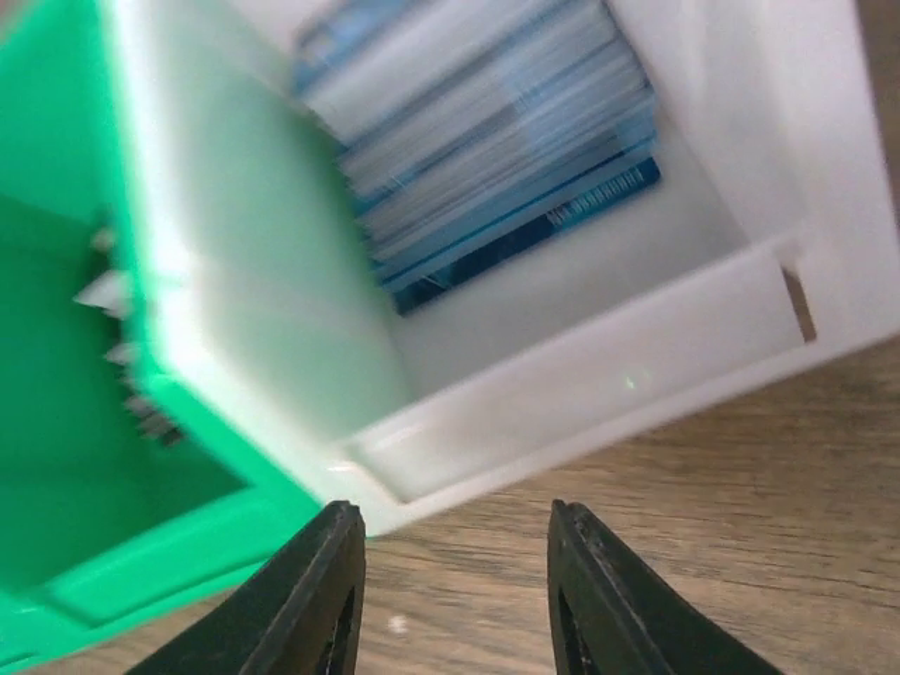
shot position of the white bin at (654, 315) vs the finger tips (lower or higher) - higher
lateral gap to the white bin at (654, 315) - 3.6 cm right
